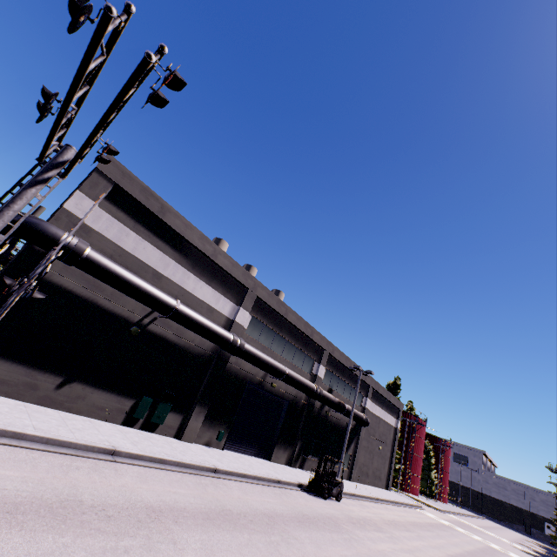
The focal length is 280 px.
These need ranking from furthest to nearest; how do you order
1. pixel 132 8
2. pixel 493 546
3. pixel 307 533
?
1. pixel 493 546
2. pixel 307 533
3. pixel 132 8

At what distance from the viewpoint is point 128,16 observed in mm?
5566

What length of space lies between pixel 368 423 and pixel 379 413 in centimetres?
653

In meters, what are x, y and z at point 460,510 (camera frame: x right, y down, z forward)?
(39.77, 50.59, 60.75)

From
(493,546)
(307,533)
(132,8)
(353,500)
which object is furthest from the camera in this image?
(493,546)

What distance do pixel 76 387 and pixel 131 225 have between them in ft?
26.2

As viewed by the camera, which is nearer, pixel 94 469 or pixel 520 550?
pixel 94 469

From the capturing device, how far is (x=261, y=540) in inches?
324

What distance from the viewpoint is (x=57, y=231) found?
36.3 feet

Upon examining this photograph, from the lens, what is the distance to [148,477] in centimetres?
946

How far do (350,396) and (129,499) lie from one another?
2660 centimetres

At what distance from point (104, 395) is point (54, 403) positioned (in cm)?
186

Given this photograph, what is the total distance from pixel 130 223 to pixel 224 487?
13.1m

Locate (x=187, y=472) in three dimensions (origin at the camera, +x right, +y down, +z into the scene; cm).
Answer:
(-375, 799, 1148)

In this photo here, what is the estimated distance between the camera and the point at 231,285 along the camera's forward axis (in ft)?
62.3

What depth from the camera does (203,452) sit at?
14930 mm

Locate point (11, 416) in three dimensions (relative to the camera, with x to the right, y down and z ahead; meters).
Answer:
(-8.73, 4.51, 9.11)

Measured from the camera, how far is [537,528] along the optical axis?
71875 mm

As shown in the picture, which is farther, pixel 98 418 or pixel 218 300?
pixel 218 300

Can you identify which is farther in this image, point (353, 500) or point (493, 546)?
point (493, 546)

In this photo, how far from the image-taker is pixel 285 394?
22422mm

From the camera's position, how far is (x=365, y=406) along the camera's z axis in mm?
32031

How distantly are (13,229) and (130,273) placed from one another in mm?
4358
